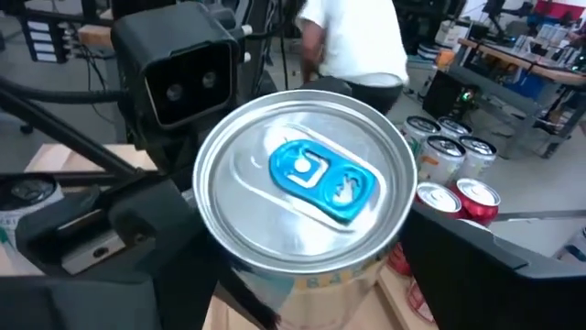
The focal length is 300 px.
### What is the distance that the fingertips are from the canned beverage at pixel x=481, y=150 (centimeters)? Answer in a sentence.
From the end effector fingertips to the canned beverage at pixel x=481, y=150 it is 40.8 centimeters.

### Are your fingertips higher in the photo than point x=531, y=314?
Yes.

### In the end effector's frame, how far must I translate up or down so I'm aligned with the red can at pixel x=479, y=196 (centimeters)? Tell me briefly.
Go 11.9 centimeters down.

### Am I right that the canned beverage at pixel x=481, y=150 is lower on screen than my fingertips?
No.

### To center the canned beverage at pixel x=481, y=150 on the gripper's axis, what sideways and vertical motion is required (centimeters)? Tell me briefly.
Go 26.0 centimeters to the right and 7.7 centimeters down.

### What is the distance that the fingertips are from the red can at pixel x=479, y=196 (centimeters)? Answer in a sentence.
From the end effector fingertips to the red can at pixel x=479, y=196 it is 35.6 centimeters.

